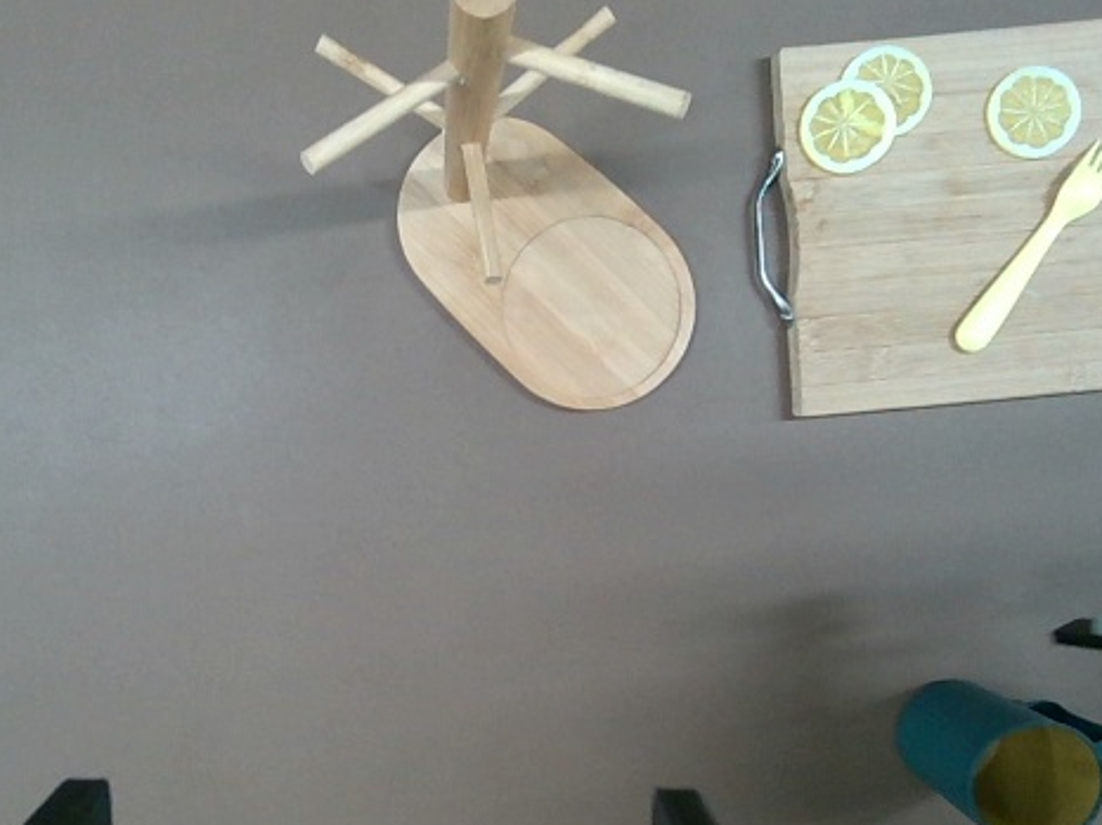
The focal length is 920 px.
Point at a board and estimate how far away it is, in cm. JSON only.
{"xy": [928, 315], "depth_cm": 60.1}
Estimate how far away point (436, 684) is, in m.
0.635
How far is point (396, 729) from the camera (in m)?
0.638
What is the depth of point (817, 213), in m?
0.595
